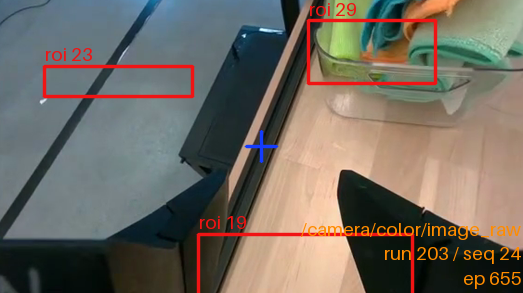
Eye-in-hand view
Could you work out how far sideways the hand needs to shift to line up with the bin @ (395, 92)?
right by 12.5 cm
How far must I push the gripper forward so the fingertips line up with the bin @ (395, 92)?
approx. 19.6 cm
